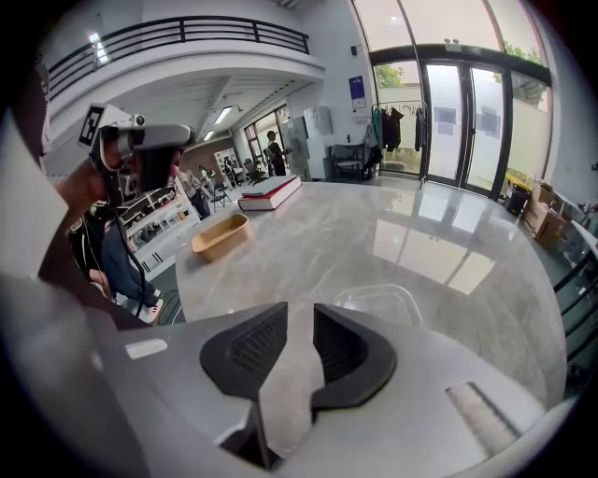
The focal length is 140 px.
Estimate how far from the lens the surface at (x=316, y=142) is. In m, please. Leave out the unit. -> 2.79
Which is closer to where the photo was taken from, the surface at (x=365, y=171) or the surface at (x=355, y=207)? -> surface at (x=355, y=207)
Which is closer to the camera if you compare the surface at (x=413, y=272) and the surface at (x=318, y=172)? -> surface at (x=413, y=272)
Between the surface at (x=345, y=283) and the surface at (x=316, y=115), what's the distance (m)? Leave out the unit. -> 3.51
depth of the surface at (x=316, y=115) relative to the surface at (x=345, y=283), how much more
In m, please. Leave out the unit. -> 2.27
